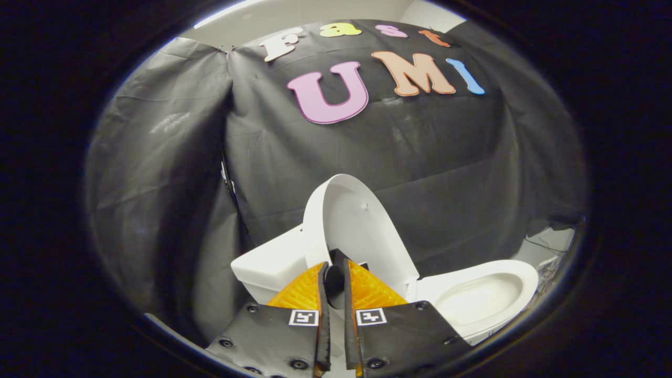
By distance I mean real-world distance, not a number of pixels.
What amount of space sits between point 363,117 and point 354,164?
0.20m

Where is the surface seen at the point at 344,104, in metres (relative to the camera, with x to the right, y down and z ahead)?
(0.017, -0.376, 0.538)

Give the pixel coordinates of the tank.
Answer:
(268,262)

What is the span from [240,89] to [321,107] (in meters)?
0.42

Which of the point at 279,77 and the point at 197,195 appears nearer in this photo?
the point at 197,195

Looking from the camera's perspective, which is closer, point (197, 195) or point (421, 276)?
point (197, 195)

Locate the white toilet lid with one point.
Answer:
(357, 226)

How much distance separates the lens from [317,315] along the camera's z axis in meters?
0.06

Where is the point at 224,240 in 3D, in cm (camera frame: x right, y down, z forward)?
(-38.5, 17.0, 46.9)

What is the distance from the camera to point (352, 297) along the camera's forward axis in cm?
8.1

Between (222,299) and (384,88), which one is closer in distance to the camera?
(222,299)

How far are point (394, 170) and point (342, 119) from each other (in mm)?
278

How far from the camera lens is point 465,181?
566mm

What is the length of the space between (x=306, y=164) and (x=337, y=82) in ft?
1.28

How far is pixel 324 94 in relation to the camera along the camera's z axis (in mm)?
534

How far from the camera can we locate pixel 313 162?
0.58m

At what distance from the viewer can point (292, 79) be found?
0.53 meters

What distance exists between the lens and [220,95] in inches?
18.53

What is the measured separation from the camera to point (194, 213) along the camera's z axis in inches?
15.12
